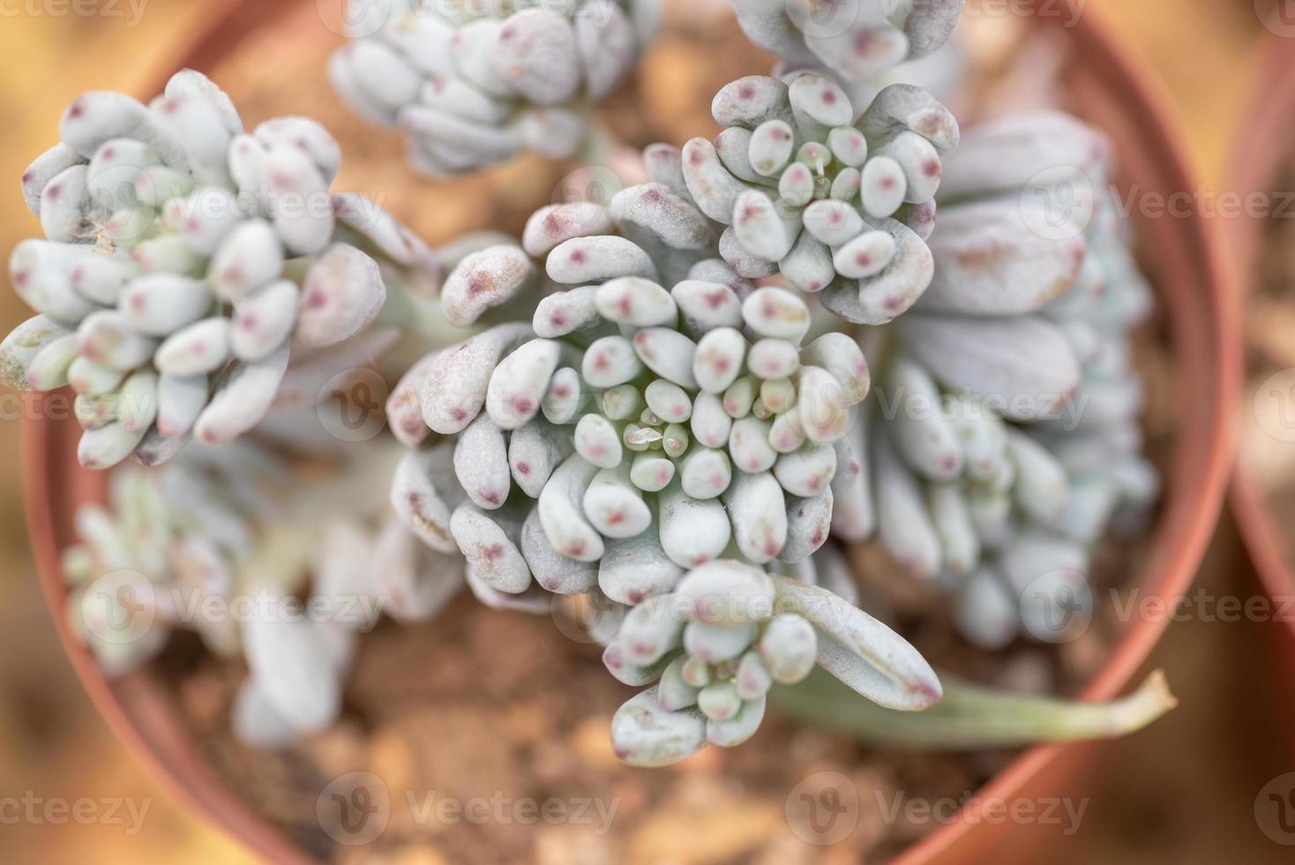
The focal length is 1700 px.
### Compute the real length of the succulent rosette at (1017, 385). Measure in centimeters.
4.6

### What distance is the succulent rosette at (1017, 385) from the camera at in centimeters?
14.1

